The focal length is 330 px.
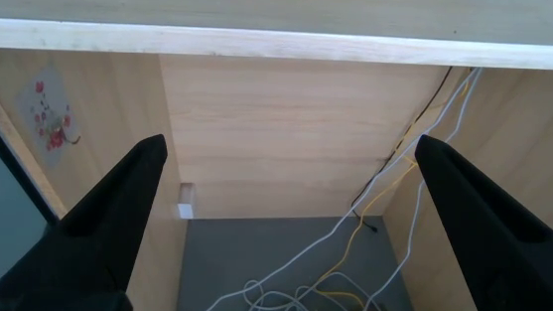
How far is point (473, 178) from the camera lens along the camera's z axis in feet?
0.346

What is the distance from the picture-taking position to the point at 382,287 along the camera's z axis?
1100mm

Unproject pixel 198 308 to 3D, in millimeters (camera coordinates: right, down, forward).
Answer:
(-245, 478, 1006)

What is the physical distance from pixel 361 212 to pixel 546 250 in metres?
1.212

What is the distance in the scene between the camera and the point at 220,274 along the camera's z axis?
1.071 meters

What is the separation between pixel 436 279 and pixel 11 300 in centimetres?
110.0

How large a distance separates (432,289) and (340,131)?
1.820ft

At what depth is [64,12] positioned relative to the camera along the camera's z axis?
180mm

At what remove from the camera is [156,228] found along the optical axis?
0.747 metres

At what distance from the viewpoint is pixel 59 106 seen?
1.079ft

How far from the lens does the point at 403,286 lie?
3.669ft

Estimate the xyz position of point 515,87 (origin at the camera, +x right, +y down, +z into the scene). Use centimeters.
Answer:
(50.9, -14.4, 70.6)

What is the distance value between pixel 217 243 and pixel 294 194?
0.317 meters

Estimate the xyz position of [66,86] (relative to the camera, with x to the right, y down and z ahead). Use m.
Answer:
(-0.225, -0.073, 0.343)

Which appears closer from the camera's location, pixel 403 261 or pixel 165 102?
pixel 165 102

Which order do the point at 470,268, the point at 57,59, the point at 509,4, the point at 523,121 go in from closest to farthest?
1. the point at 470,268
2. the point at 509,4
3. the point at 57,59
4. the point at 523,121

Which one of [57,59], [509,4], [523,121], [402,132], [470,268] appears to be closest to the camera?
[470,268]

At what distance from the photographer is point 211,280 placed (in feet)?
3.467

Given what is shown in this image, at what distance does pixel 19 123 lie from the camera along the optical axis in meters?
0.266

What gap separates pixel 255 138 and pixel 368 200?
1.702ft

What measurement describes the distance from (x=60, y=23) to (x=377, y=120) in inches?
34.11

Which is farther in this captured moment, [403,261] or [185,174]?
[403,261]

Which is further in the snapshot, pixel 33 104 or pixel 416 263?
pixel 416 263
